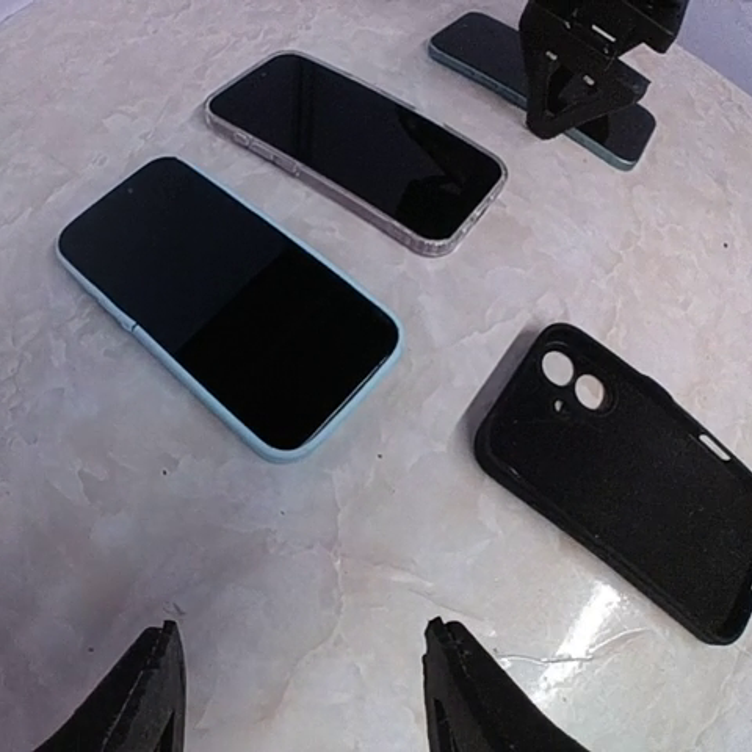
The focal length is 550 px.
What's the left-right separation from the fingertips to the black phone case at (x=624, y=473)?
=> 13.2 cm to the right
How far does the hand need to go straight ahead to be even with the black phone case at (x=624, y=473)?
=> about 9.4 cm
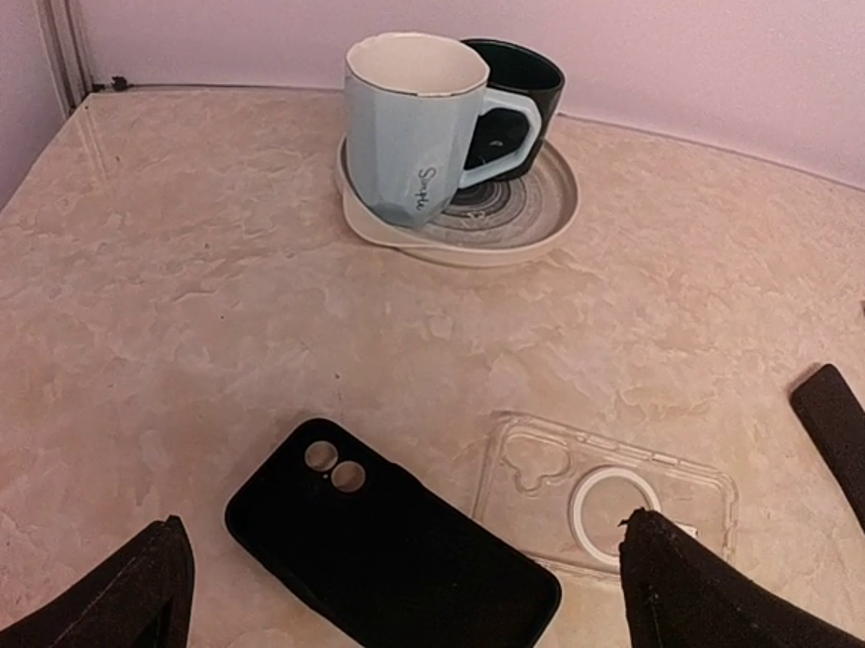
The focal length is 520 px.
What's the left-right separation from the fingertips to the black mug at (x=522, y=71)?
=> 10.0 cm to the right
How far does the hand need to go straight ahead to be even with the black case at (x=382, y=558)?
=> about 8.0 cm
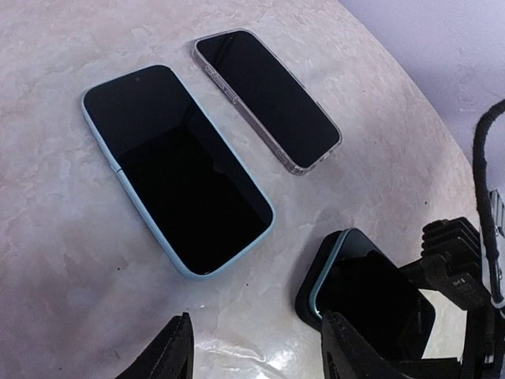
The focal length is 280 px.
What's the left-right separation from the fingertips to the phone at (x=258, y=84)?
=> 0.4 cm to the right
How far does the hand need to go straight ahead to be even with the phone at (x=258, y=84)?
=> about 18.2 cm
